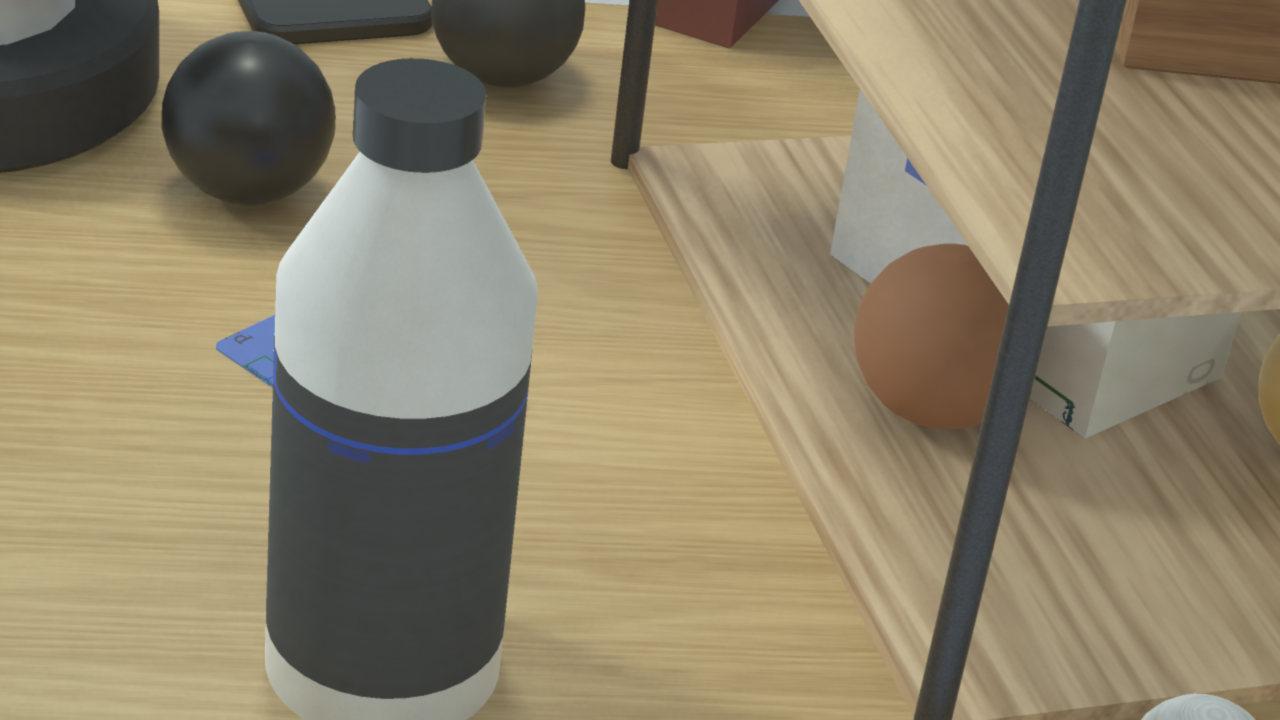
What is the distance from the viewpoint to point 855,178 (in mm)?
834

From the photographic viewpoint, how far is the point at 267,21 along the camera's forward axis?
3.100 feet

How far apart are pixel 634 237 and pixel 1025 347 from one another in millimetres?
289

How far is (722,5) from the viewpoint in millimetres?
975

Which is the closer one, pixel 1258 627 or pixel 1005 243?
pixel 1005 243

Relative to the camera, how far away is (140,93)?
0.883m

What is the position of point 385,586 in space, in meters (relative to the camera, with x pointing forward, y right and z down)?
(0.622, -0.063, 0.056)

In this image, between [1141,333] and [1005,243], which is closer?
[1005,243]

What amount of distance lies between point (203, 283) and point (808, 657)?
245 mm

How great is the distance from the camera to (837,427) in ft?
2.546

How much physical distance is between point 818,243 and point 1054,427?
11.8cm

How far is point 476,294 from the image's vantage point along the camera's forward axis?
58.7 cm

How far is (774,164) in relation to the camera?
2.963 feet

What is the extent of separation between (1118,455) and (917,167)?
0.555 feet

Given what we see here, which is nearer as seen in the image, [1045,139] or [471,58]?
[1045,139]

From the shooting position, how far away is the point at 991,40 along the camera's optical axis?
2.308ft

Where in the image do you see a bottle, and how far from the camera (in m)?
[398,417], 0.592 m

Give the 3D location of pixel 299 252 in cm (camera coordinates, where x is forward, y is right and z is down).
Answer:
(59.7, -8.0, -2.5)
